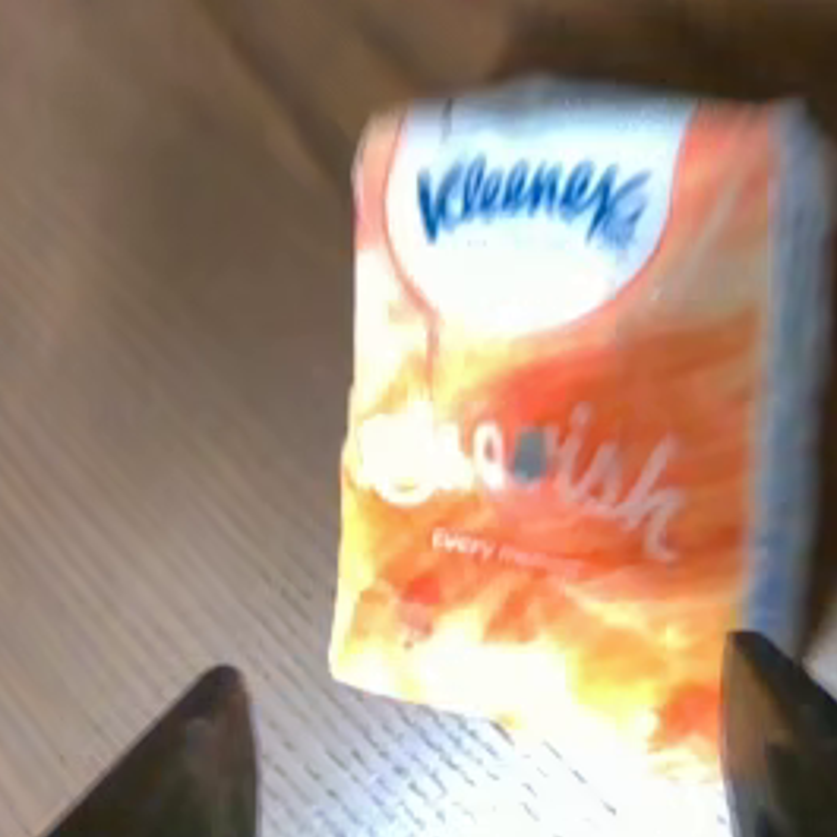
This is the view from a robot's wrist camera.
Side to side, the width of the orange pack is about 2 in.
